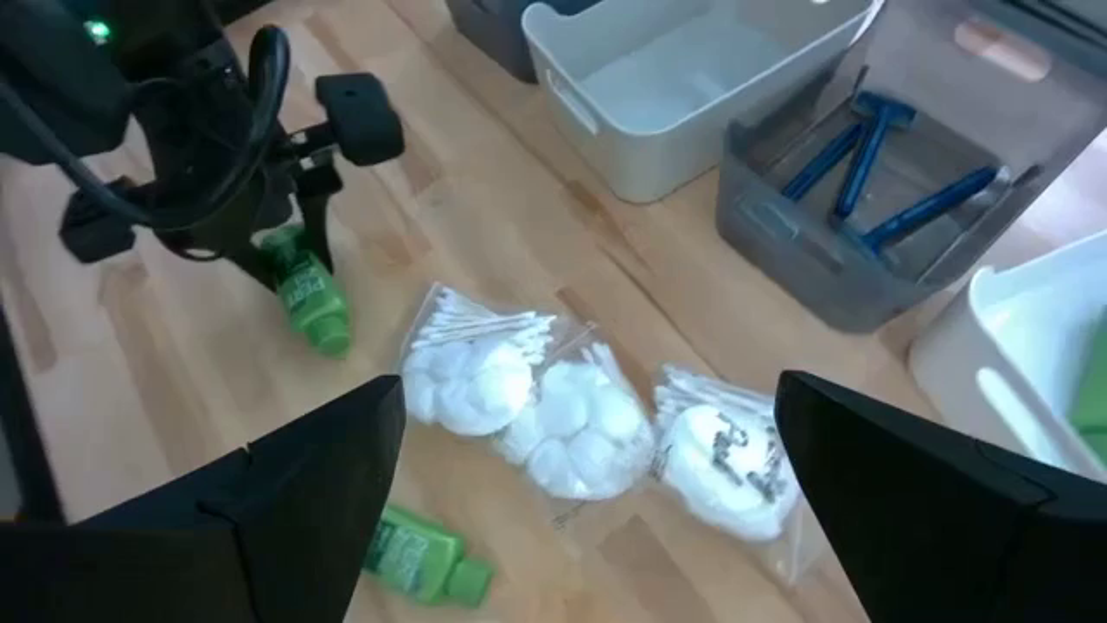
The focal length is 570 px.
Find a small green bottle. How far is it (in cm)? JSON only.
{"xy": [308, 293], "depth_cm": 34.8}
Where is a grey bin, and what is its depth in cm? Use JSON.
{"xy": [497, 35], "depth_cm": 42.5}
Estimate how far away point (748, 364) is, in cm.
33.5
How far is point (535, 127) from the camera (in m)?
0.428
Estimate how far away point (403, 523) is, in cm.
29.3
